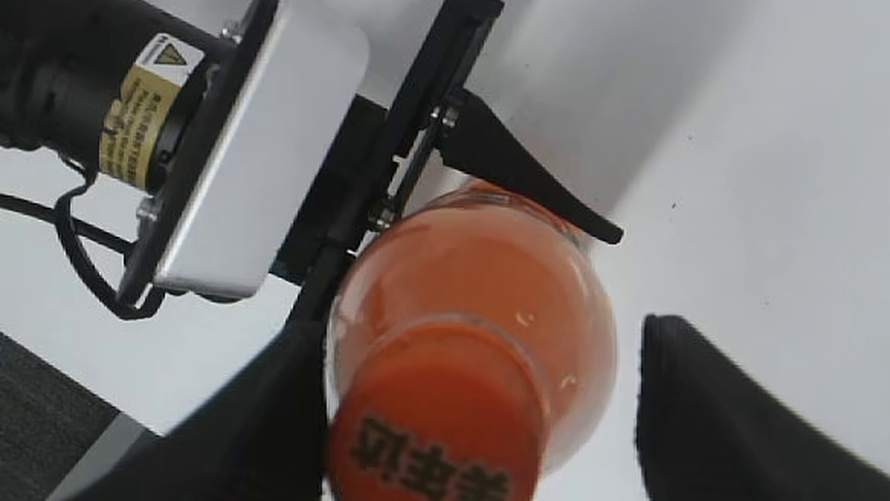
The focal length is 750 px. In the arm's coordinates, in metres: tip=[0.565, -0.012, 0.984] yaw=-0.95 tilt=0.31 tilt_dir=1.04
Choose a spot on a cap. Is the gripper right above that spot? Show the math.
Cap: at (435, 463)
Spot straight below the gripper: (484, 378)
Error right in the picture ≈ -0.005 m
Error up in the picture ≈ -0.005 m
Picture right, in the arm's axes = (cos(yaw), sin(yaw)) = (cos(-0.95), sin(-0.95)) = (0.582, -0.813)
Picture up, in the arm's axes = (-sin(yaw), cos(yaw)) = (0.813, 0.582)
Move = error right × picture right + error up × picture up = -0.005 × (0.582, -0.813) + (-0.005) × (0.813, 0.582) = (-0.007, 0.001) m
Target = tip + move = (0.565, -0.012) + (-0.007, 0.001) = (0.558, -0.011) m
Length of the move = √((-0.007)² + 0.001²) = 0.007 m
Lined up (within 0.02 m)? 0.007 < 0.02, so yes
